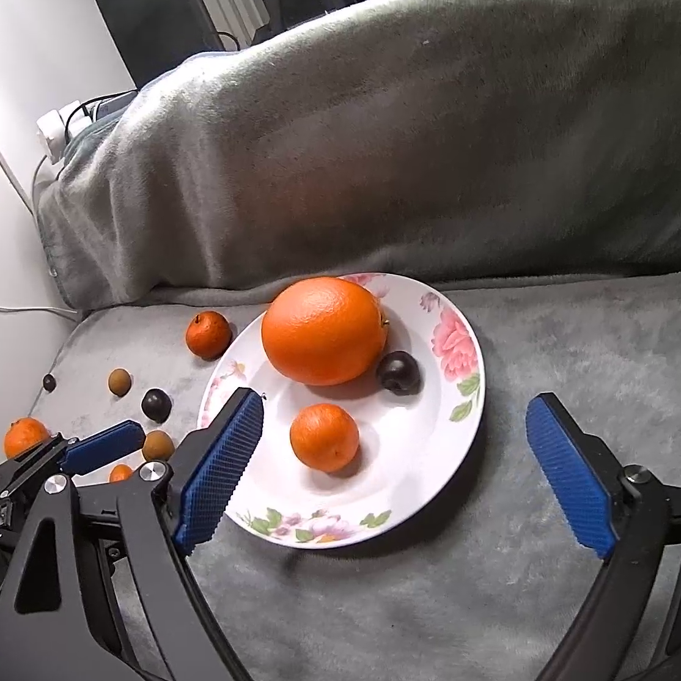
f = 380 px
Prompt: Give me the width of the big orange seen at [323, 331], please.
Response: 7 cm

